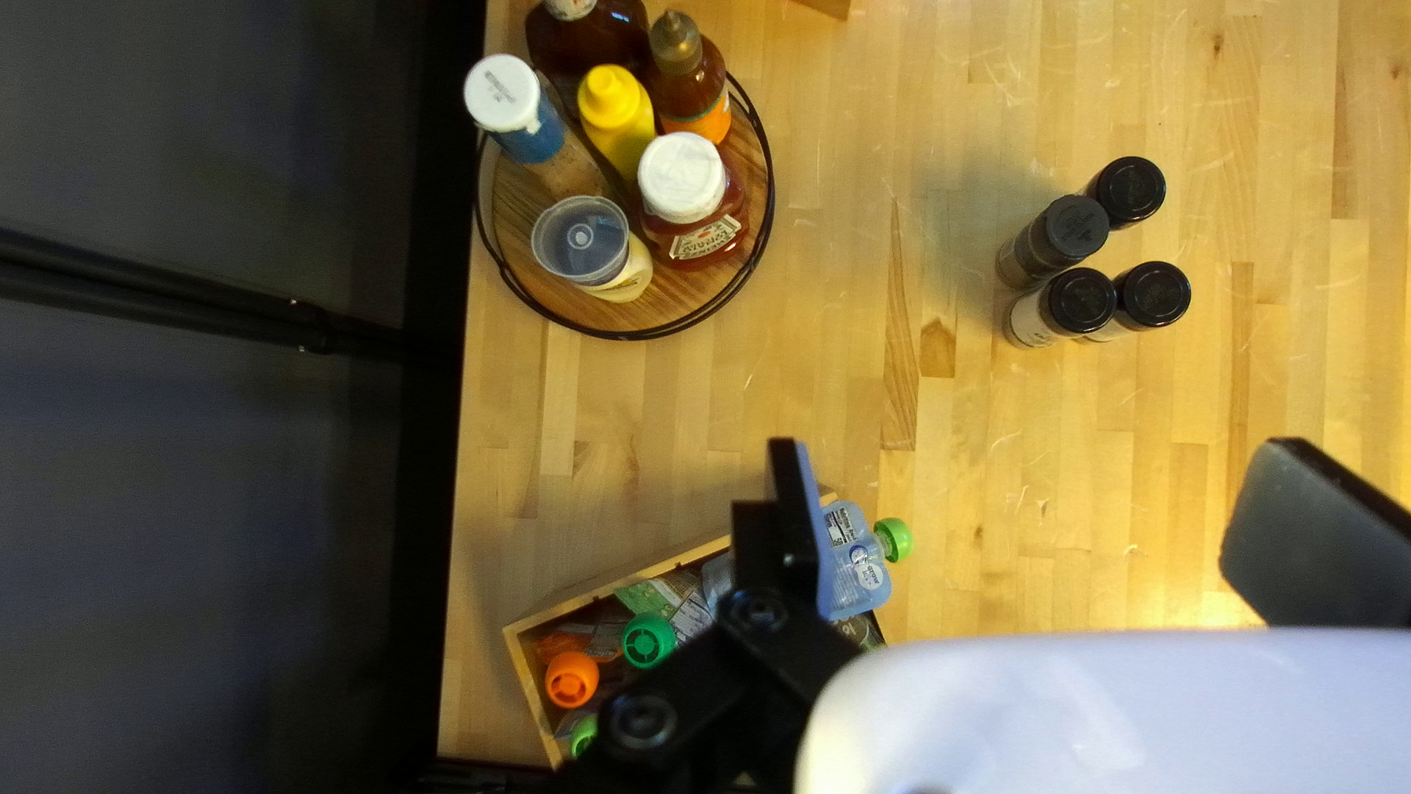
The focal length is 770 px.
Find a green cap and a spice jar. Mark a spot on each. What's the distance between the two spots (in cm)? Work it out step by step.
Green cap: pixel (649, 635), depth ~ 49.1 cm
Spice jar: pixel (1065, 307), depth ~ 51.7 cm
Difference in the image plane ~ 34.9 cm
Depth difference = 51.7 - 49.1 = 2.6 cm
Straight-line distance = sqrt(difference in the image plane**2 + depth difference**2) = sqrt(34.9**2 + 2.6**2) = 35.0 cm
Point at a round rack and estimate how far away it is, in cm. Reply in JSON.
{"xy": [683, 296], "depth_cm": 62.4}
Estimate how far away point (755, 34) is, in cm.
64.9
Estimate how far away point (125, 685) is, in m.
0.52
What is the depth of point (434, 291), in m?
0.90
